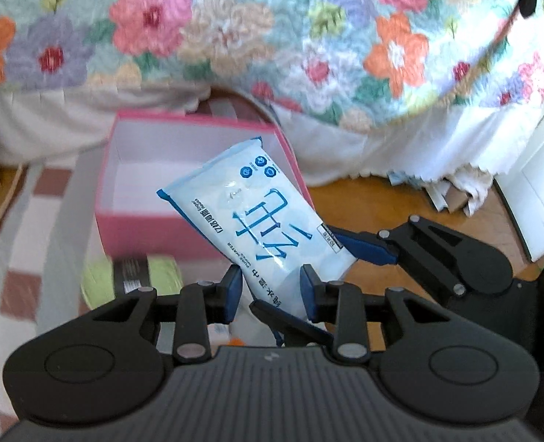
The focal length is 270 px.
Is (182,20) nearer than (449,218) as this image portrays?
Yes

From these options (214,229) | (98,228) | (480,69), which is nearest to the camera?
(214,229)

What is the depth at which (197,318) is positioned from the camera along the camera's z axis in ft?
0.25

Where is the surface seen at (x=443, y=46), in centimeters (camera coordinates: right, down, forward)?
(34.3, -34.0, 38.2)

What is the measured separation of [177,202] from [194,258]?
0.812ft

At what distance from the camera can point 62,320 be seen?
0.25 meters

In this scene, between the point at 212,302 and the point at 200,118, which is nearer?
the point at 212,302

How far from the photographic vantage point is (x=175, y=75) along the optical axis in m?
0.41

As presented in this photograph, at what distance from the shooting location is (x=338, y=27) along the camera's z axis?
322mm

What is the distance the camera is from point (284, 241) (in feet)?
0.51

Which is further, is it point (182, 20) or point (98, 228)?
point (182, 20)

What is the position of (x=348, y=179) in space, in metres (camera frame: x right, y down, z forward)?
(0.193, -0.104, 0.668)

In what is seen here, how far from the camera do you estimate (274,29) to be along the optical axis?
330 mm

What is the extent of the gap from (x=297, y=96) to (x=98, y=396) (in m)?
0.47

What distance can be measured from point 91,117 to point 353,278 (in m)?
0.56

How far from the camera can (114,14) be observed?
29.3 cm

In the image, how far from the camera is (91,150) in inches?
16.14

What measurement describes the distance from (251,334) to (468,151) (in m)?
0.66

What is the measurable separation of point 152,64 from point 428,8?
51.4cm

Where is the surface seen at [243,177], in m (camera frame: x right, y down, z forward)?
(-0.016, -0.025, 0.154)

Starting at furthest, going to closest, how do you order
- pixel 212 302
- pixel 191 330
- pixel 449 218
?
1. pixel 449 218
2. pixel 212 302
3. pixel 191 330

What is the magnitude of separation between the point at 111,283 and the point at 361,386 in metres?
0.27

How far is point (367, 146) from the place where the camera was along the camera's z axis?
516 millimetres
